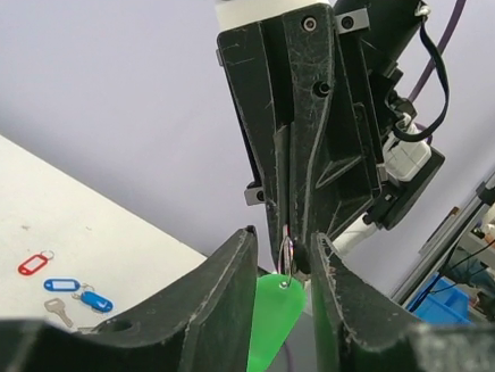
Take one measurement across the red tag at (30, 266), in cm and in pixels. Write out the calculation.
True span ≈ 4.3 cm
Edge pixels: (21, 273), (44, 256)
Span in pixels = √((44 − 21)² + (273 − 256)²) = 29 px
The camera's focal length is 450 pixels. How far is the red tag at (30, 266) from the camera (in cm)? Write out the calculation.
Distance from the camera = focal length × true span / span in pixels = 450 × 4.3 / 29 = 66.7 cm
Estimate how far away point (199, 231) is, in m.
0.934
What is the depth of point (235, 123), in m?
0.843
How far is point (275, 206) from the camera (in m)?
0.178
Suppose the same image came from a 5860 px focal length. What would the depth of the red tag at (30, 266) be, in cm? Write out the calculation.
Distance from the camera = focal length × true span / span in pixels = 5860 × 4.3 / 29 = 868.9 cm
